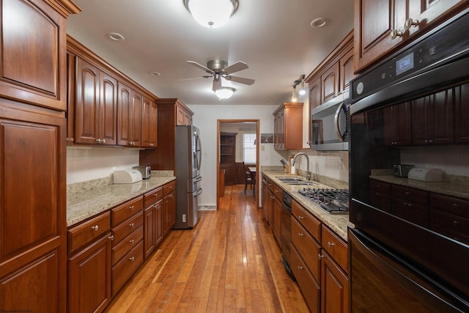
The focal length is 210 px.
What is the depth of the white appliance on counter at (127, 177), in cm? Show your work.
Opposite edges: (112, 177), (142, 175)
True size ~ 39.8 cm
Size in pixels = sqrt((142 - 112)**2 + (177 - 175)**2) = 30 px
Distance = focal length * true size / size in pixels = 210 * 39.8 / 30 = 278.6 cm
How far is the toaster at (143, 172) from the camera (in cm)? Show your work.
Opposite edges: (131, 168), (151, 168)
True size ~ 31.5 cm
Size in pixels = 151 - 131 = 20 px
Distance = focal length * true size / size in pixels = 210 * 31.5 / 20 = 330.8 cm
